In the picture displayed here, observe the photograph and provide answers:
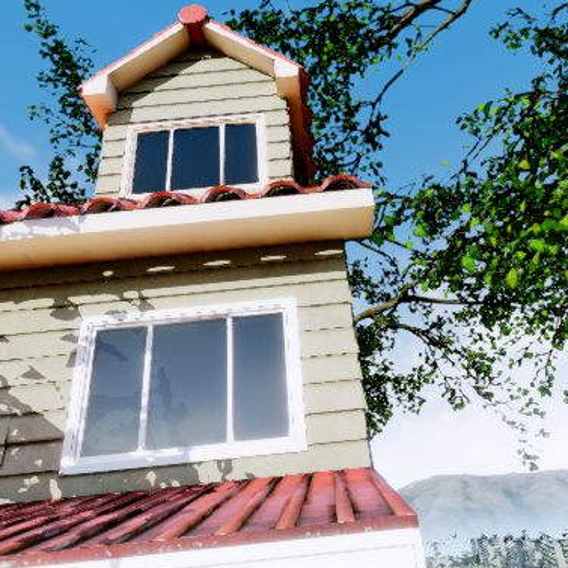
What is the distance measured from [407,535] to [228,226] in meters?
3.30

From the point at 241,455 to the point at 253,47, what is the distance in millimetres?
4606

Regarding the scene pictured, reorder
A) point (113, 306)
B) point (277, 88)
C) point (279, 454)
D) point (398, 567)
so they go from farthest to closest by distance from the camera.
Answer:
point (277, 88) > point (113, 306) > point (279, 454) > point (398, 567)

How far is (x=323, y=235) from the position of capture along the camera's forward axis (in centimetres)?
474

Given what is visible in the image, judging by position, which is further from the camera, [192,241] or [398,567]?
[192,241]

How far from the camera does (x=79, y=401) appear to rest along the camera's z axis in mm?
4315

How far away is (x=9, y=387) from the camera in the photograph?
14.6ft

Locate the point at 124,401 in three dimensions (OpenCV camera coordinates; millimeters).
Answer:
(-1368, 1029, 4319)

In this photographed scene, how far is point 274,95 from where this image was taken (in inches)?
229

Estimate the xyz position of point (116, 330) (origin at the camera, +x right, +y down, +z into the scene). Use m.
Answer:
(-1.53, 0.44, 4.65)

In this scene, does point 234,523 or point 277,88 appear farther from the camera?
point 277,88

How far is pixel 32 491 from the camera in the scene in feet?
13.1

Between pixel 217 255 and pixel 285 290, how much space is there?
0.79 m

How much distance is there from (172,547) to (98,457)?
2540 mm

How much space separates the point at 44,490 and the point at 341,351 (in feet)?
8.65

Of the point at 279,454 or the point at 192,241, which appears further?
the point at 192,241

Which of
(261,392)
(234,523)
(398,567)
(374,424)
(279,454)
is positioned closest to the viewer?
(398,567)

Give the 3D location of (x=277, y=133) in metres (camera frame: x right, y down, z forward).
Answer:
(-0.04, -1.70, 5.53)

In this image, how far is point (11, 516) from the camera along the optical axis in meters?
3.18

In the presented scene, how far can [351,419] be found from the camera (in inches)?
156

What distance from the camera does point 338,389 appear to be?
4.09 m

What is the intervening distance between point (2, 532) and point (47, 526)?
21cm

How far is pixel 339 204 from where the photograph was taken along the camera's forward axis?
4382 mm
